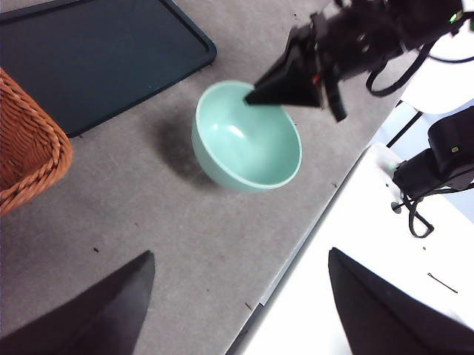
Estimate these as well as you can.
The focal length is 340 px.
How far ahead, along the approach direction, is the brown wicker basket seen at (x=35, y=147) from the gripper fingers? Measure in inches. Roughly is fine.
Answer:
7 inches
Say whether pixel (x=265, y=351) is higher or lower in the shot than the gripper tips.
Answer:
lower
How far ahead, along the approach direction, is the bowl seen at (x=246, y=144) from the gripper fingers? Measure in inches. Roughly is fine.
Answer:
12 inches
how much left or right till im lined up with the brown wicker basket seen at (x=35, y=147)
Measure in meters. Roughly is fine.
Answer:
left 0.18 meters
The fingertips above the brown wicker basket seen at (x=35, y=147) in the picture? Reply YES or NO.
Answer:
NO
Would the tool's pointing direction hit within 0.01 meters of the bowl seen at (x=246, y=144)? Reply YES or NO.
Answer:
NO
